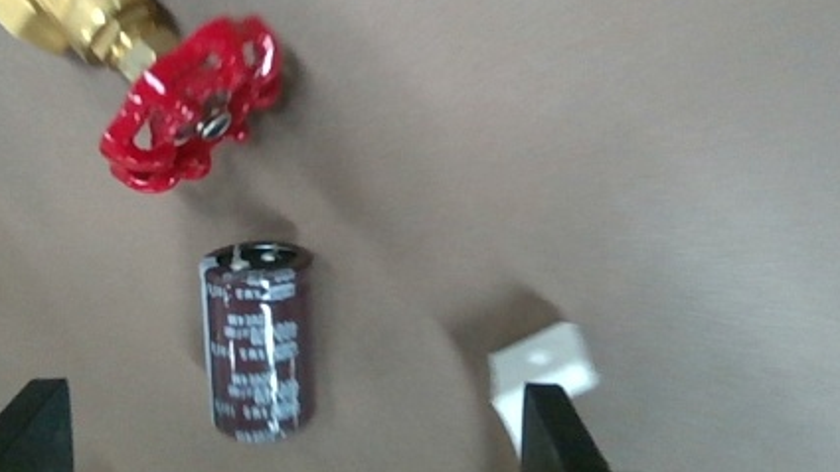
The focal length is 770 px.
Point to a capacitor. (255, 338)
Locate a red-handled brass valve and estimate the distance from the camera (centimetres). (151, 60), 18.4 cm
